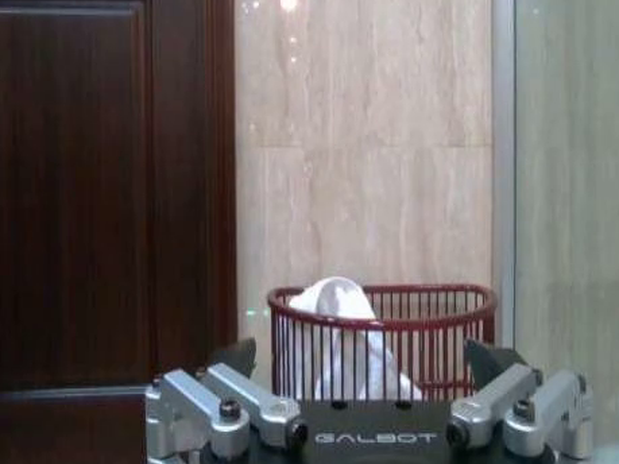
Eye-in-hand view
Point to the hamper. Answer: (387,337)
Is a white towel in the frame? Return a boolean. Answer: True
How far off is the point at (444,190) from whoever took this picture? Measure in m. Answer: 0.834
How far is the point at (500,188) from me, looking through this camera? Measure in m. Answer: 0.806
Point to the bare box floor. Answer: Bare box floor not visible
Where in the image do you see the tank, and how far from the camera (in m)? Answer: Not in view
